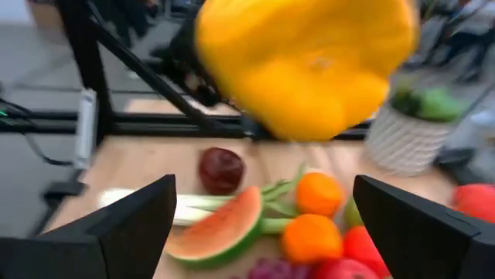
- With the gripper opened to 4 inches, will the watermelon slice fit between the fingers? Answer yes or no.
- yes
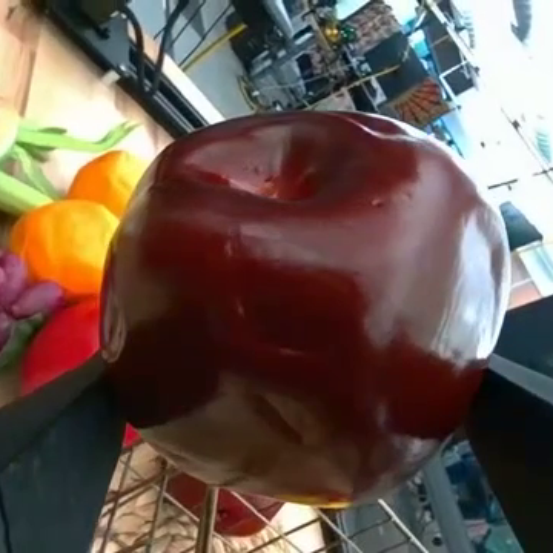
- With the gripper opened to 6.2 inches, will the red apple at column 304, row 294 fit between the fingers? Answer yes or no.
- yes
